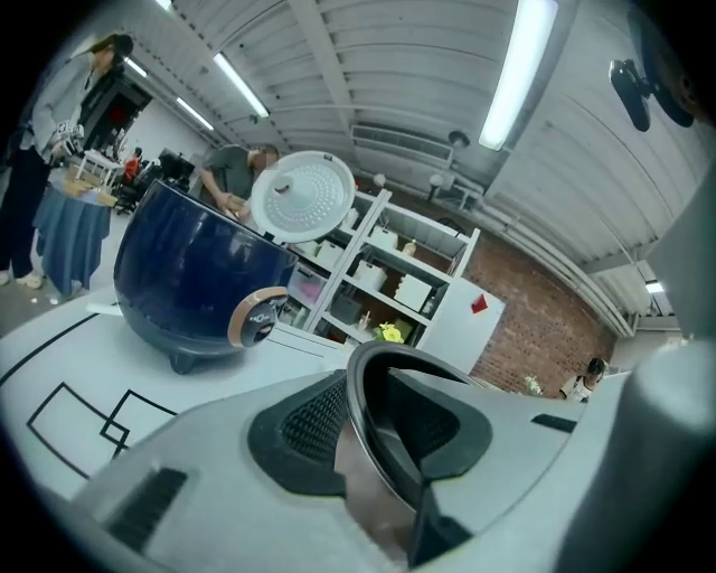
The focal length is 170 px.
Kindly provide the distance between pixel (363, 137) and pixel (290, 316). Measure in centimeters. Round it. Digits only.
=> 223
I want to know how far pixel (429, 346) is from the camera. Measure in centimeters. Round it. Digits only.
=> 138
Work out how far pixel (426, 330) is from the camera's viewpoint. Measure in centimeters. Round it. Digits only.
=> 135
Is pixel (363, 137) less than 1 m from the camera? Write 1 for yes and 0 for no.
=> 0
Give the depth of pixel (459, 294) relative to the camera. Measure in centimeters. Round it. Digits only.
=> 137
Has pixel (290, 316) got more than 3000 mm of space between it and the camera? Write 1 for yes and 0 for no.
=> 0
